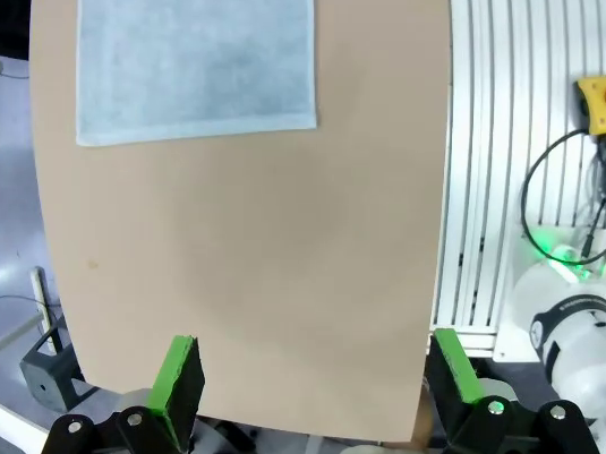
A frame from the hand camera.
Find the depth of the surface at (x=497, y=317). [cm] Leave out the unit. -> 61
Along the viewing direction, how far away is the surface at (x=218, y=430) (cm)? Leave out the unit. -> 177
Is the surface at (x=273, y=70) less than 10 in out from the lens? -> No.
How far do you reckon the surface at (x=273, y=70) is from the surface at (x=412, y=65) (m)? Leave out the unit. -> 0.15
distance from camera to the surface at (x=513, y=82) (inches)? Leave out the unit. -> 20
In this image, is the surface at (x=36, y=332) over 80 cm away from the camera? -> Yes.
